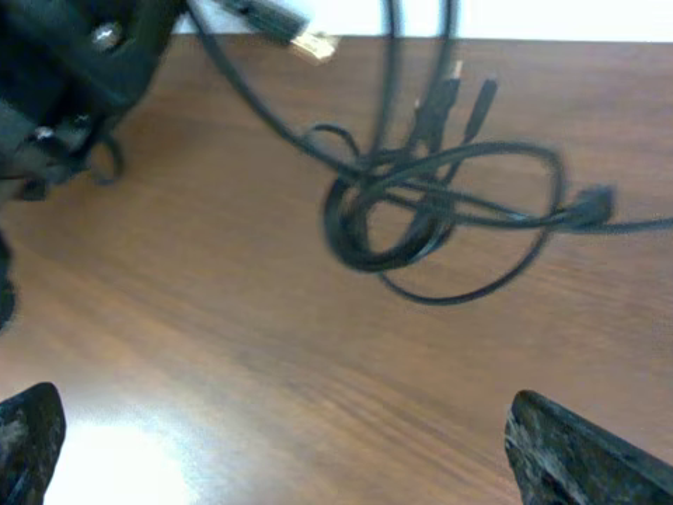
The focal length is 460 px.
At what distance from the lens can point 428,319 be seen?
1.409 feet

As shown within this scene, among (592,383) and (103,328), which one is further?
(103,328)

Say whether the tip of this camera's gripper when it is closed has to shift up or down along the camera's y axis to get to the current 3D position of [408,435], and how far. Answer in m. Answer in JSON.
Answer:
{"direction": "down", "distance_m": 0.123}

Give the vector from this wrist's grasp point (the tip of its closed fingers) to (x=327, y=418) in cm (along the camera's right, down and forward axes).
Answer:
(0.0, 12.2, 33.6)

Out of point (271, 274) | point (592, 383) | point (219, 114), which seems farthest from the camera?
point (219, 114)

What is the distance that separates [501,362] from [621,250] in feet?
0.43

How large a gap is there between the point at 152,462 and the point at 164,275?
22.0 centimetres

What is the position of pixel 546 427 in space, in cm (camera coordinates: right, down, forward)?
(3.8, 3.2, 8.8)

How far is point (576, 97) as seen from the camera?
0.45 m

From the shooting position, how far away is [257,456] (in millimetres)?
442

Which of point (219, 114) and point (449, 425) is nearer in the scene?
point (449, 425)

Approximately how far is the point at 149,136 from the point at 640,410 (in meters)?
0.67

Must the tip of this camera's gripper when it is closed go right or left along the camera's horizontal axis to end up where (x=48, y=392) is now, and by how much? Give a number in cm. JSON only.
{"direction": "left", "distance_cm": 4.7}

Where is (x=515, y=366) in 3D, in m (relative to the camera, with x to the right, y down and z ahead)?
(0.145, 0.094, 0.391)

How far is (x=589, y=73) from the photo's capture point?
0.45 metres

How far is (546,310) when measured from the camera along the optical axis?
0.40 metres

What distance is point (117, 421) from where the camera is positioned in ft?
1.70

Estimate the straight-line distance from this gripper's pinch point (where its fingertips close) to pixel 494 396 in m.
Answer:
0.34

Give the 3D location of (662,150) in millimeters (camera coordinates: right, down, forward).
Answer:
(271, -85, 408)

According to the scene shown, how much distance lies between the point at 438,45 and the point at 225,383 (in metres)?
0.45

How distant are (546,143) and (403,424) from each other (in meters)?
0.29

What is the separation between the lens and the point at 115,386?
536 millimetres

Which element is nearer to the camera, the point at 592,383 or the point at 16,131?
the point at 16,131

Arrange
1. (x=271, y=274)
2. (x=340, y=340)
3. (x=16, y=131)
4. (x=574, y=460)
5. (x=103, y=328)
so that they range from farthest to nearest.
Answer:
(x=103, y=328), (x=271, y=274), (x=340, y=340), (x=16, y=131), (x=574, y=460)

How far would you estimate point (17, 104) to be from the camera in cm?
13.0

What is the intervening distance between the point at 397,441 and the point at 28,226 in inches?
27.07

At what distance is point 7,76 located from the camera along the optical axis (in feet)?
0.42
